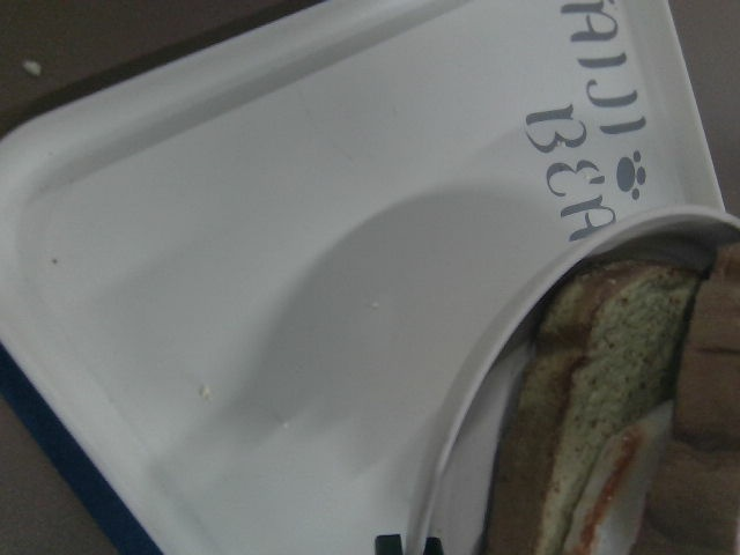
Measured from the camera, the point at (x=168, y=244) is 14.9 cm away.
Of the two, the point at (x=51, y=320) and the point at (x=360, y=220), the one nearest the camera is the point at (x=51, y=320).
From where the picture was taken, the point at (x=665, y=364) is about 16.3 cm away.
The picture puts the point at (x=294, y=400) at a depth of 17.0 cm.
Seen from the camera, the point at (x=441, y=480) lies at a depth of 16.2 cm.
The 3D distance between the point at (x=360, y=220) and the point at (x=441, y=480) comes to 8.5 cm.
